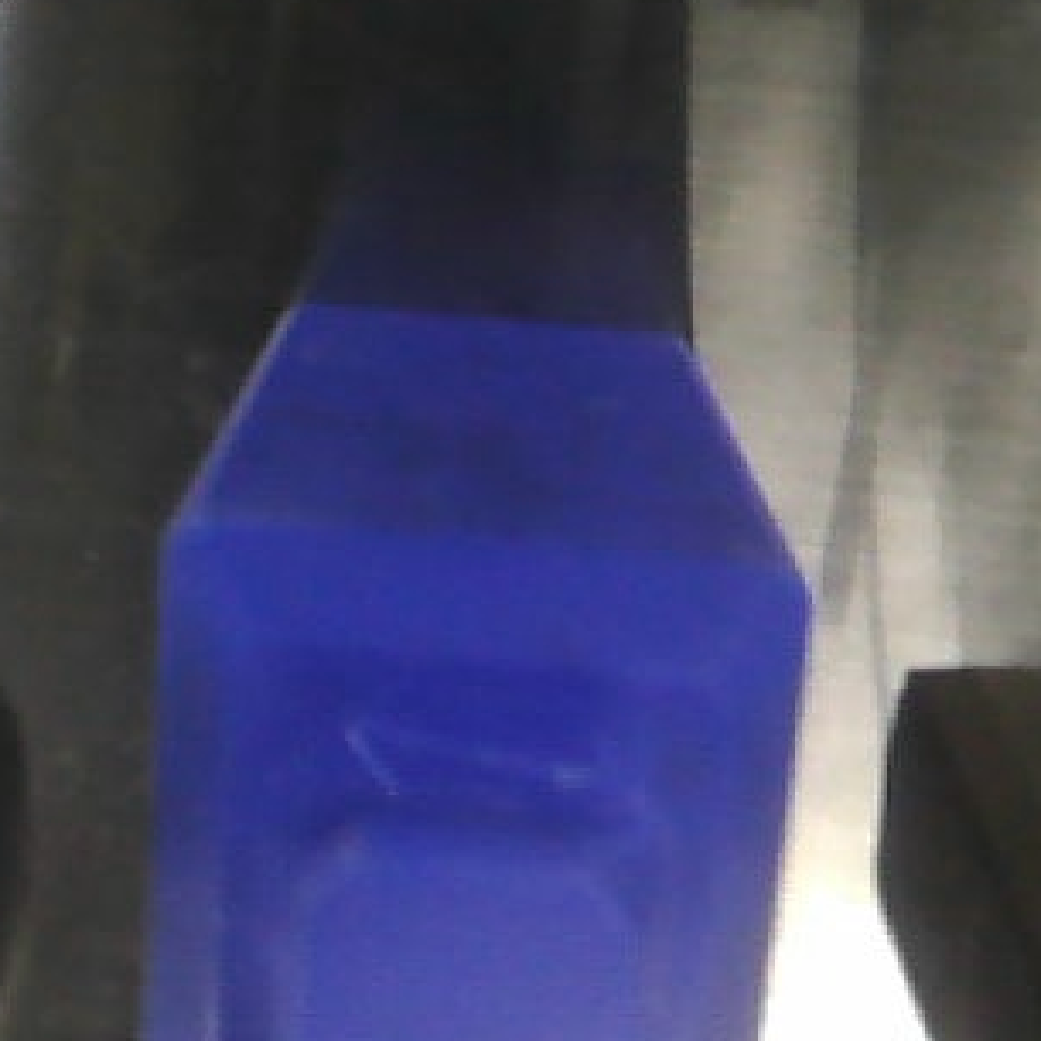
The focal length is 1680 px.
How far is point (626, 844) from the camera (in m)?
0.113
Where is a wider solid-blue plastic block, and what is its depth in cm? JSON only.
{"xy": [489, 605], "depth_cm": 11.7}
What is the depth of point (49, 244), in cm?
18.5
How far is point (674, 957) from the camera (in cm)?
11.6
